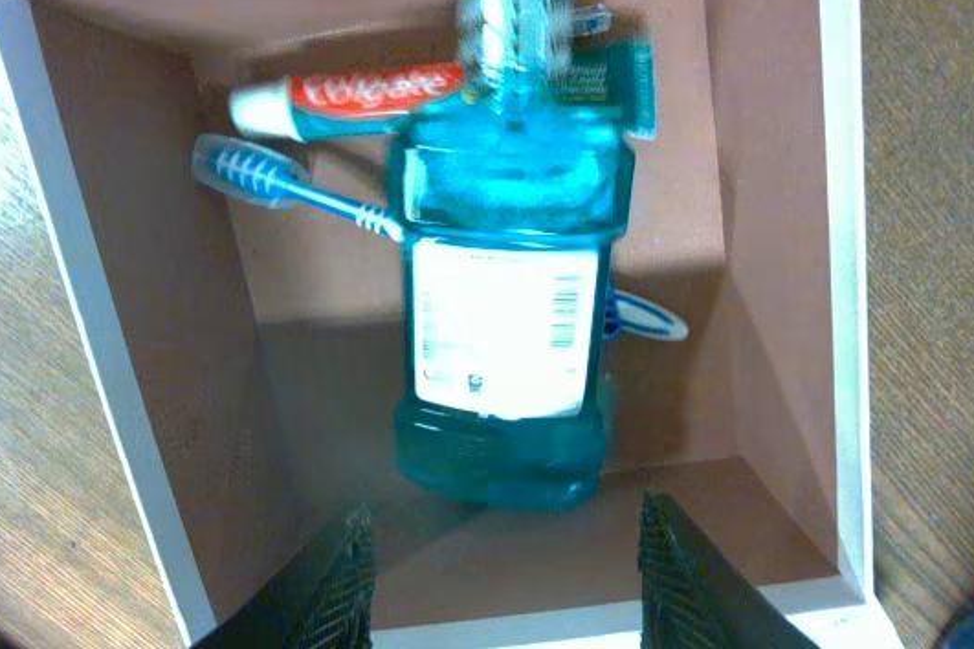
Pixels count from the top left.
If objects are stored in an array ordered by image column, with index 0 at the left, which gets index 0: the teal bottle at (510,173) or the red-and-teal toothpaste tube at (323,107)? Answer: the red-and-teal toothpaste tube
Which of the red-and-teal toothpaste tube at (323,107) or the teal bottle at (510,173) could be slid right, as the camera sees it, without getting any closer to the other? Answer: the teal bottle
